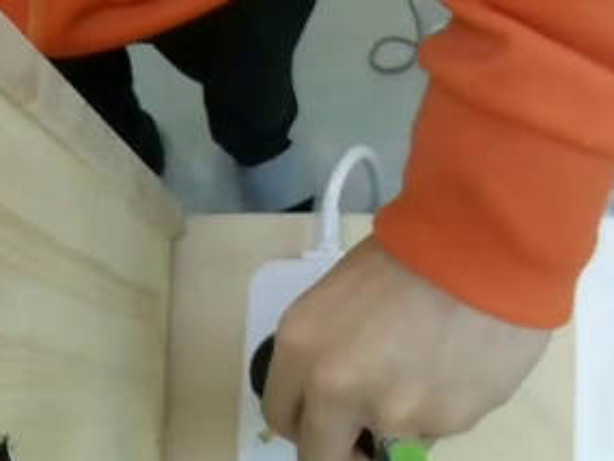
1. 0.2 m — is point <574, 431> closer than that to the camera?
No.
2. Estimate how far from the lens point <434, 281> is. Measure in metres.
Roughly 0.245 m.
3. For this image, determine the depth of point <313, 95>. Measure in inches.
Roughly 55.3 in.
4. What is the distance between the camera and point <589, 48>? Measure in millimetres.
Roughly 209 mm.
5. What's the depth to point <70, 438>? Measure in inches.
Roughly 9.9 in.
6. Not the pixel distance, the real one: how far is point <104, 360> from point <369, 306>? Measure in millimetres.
Roughly 108 mm.
